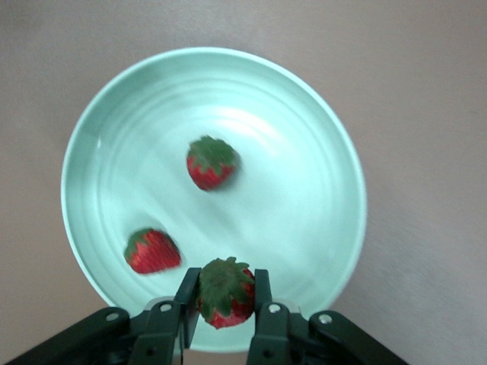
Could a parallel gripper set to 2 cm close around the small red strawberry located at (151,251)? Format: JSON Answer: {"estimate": false}
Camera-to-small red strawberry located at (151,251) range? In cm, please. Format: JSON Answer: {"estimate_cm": 19.8}
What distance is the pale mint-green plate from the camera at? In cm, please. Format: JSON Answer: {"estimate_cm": 20.3}
